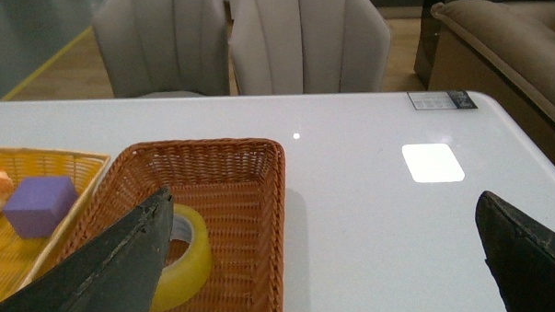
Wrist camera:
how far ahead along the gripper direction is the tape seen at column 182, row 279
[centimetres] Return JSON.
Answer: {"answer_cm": 17.2}
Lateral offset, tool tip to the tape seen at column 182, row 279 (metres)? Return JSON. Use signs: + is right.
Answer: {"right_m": -0.127}
